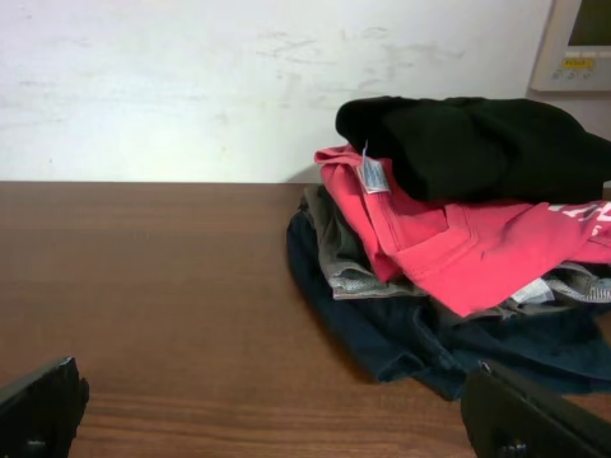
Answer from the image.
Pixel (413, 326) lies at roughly 12 inches from the camera.
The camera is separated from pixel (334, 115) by 23 inches.
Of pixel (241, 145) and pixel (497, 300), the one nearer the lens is pixel (497, 300).
